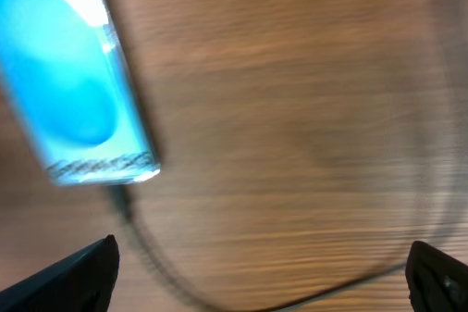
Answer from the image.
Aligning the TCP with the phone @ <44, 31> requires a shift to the left.
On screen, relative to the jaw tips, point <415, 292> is lower.
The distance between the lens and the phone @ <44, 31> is 150 mm.
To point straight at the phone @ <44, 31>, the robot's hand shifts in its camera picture up.
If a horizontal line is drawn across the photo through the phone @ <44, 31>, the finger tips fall below it.
